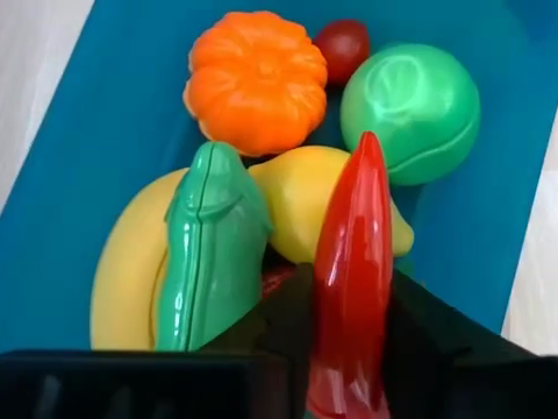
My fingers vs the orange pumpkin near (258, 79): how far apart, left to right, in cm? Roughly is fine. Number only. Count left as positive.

3

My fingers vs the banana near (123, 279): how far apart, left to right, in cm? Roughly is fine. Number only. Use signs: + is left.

7

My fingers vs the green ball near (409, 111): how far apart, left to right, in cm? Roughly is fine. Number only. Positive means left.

-2

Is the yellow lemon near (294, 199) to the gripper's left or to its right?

left

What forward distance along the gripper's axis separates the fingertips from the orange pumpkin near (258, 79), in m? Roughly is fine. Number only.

0.03

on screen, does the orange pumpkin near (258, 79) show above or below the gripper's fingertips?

above

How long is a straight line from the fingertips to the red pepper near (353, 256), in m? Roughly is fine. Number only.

0.03

